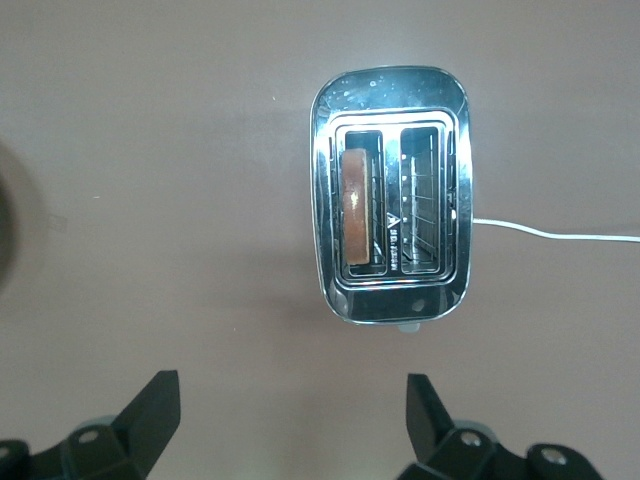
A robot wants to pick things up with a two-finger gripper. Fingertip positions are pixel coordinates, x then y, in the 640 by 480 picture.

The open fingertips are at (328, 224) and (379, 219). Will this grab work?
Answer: Yes

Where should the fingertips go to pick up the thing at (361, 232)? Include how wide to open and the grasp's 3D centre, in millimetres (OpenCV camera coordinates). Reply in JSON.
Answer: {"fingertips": [[330, 206], [375, 205]], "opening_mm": 42, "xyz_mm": [28, -33, 362]}

